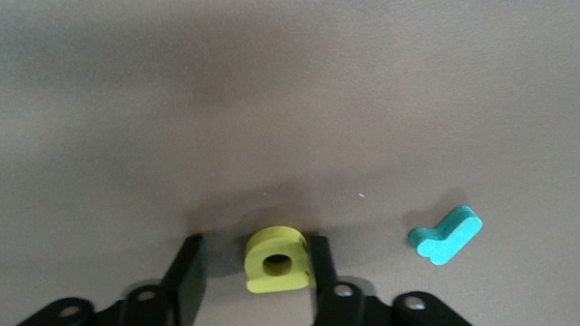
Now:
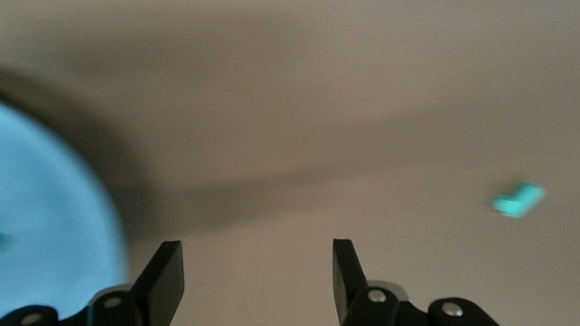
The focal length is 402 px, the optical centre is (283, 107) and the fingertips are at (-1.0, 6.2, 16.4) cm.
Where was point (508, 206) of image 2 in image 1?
[429, 246]
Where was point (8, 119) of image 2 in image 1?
out of view
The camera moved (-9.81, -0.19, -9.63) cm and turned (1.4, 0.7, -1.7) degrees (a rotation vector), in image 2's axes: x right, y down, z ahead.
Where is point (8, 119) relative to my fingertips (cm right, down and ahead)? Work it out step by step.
Same point in image 1: out of view, so can't triangulate
Depth by eye ≈ 20.4 cm
Right of the camera = (x - centre x) * depth / focal length = (8 - 283) * 20.4 / 402 = -14.0 cm
Down from the camera = (y - centre y) * depth / focal length = (119 - 107) * 20.4 / 402 = 0.6 cm
Offset = (right, down, depth) - fingertips = (-14.0, 0.6, 20.4) - (-1.0, 6.2, 16.4) = (-13.0, -5.6, 4.0) cm
Between the fingers? no
